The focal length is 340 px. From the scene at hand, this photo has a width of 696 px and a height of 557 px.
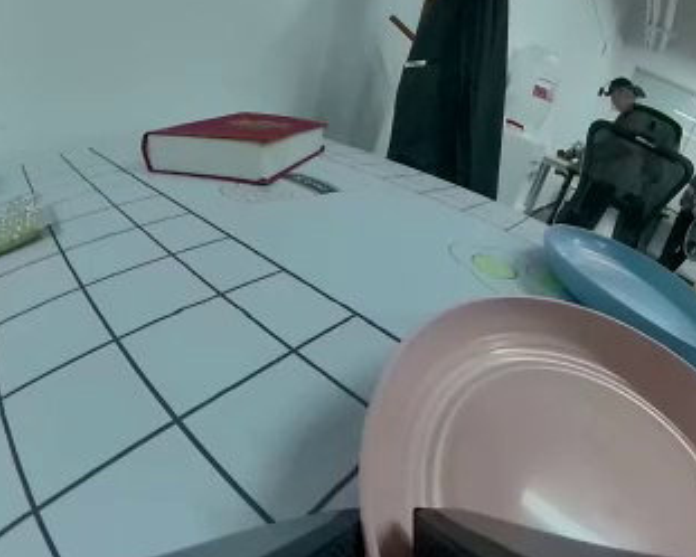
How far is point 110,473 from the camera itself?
10.1 cm

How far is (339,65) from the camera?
88.5 cm

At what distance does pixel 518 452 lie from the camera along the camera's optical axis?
0.128 meters

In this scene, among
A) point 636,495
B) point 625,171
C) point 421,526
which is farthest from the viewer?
point 625,171

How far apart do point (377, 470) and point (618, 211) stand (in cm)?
183.9

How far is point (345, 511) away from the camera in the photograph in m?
0.089

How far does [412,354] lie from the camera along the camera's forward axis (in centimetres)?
13.7

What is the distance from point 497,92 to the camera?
0.825 metres

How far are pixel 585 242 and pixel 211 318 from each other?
1.408 feet

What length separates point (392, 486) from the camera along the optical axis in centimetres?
10.6

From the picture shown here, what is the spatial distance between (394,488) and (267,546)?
0.055 meters

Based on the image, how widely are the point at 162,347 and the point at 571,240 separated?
0.432m

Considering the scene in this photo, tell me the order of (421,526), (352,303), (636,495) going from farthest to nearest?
(352,303) > (636,495) > (421,526)

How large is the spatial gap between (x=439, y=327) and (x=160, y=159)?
410mm

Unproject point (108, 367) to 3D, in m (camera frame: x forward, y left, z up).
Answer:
(0.144, 0.117, -0.038)

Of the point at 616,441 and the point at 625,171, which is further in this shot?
the point at 625,171

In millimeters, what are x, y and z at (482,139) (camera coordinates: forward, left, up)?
(823, -334, 368)

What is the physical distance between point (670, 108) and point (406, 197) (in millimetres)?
4947

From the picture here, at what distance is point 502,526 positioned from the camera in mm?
72

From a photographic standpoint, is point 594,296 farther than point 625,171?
No

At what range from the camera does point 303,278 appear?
0.767 feet

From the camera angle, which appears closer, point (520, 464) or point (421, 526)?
point (421, 526)

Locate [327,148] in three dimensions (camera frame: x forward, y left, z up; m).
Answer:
(0.652, 0.041, 0.250)
